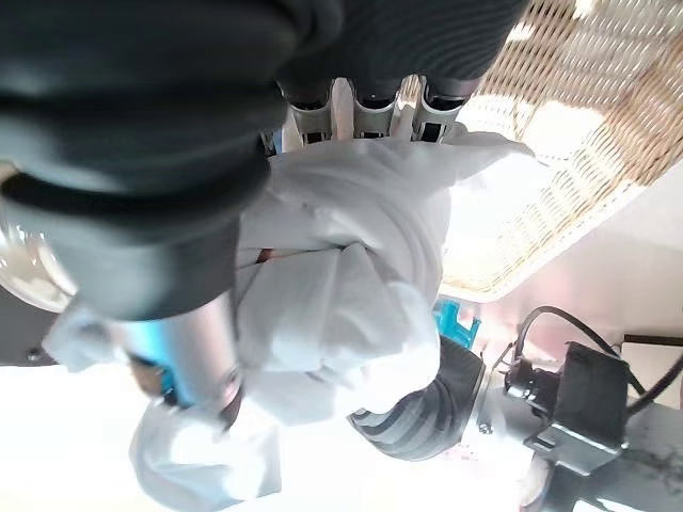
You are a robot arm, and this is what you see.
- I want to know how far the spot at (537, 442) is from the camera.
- It's about 7.7 in away.
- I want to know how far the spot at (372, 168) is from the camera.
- It's about 4.7 in away.
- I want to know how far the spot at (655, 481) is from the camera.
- It's about 7.1 in away.
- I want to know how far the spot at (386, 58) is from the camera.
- It's about 2.8 in away.
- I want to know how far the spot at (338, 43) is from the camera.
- It's about 2.7 in away.
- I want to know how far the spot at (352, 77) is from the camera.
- It's about 3.2 in away.
